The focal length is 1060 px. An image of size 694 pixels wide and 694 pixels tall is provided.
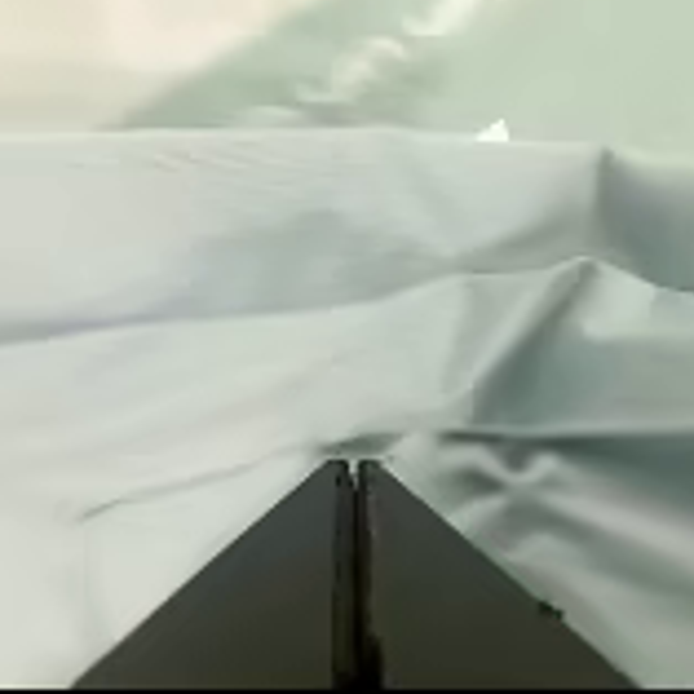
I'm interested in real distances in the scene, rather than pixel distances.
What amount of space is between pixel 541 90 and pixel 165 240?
131 mm

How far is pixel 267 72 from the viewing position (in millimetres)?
252

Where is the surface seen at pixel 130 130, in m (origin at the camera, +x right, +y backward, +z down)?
(-0.048, -0.236, -0.048)

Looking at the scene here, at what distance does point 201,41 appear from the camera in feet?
0.779

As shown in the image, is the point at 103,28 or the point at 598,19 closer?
the point at 103,28

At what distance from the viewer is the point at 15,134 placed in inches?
8.64

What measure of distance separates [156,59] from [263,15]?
2.9 centimetres

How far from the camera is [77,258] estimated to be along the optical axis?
0.782ft

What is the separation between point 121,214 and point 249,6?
0.056 meters

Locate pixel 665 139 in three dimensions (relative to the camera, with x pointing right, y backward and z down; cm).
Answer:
(11.1, -36.6, -7.2)

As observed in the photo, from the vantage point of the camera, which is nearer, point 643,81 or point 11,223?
point 11,223

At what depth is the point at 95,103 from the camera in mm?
227

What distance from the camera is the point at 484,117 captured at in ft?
1.000

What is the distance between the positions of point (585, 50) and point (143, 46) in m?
0.152

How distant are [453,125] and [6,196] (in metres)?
0.129

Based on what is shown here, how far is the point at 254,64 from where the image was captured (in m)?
0.249

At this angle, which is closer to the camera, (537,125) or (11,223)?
(11,223)

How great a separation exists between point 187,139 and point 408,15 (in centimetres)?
7.0

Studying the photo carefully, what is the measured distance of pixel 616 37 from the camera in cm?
32.9

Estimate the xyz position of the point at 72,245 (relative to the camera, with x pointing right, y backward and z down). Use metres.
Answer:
(-0.061, -0.236, -0.023)

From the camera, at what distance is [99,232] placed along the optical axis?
239mm
